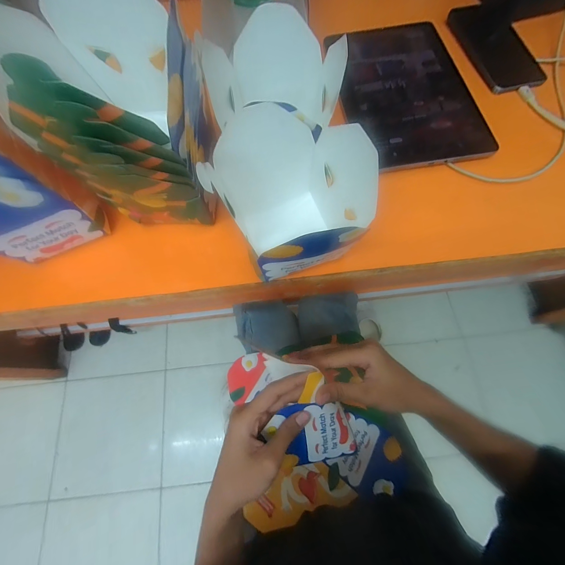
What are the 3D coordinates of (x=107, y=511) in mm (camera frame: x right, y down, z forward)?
(-590, 772, 919)

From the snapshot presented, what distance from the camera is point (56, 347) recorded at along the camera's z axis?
106.0 centimetres

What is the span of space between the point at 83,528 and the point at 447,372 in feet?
4.45

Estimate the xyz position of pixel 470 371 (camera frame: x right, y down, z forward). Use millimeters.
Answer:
(683, 324, 988)

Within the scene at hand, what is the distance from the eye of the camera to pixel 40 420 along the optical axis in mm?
1012

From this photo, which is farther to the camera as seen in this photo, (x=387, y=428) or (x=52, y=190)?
(x=387, y=428)

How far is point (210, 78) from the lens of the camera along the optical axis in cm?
28.3

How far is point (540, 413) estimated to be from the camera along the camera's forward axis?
1.00 meters

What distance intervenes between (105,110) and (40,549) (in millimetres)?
1387

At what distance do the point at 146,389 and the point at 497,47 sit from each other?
131.3 cm

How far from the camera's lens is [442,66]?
373 millimetres

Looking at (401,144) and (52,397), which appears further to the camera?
(52,397)

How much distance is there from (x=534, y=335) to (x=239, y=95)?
128.5 centimetres

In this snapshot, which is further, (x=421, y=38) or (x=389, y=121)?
(x=421, y=38)

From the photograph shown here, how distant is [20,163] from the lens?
0.682 feet

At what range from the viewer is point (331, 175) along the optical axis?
0.862 feet

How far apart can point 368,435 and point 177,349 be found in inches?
33.25

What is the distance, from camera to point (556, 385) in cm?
98.1

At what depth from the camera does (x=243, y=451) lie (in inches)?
9.77

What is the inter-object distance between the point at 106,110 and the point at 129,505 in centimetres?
122.3

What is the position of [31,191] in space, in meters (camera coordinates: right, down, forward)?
(-0.208, -0.076, 0.226)

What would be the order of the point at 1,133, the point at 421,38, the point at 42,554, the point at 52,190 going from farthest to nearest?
the point at 42,554 → the point at 421,38 → the point at 52,190 → the point at 1,133

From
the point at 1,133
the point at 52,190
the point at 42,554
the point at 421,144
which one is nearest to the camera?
the point at 1,133
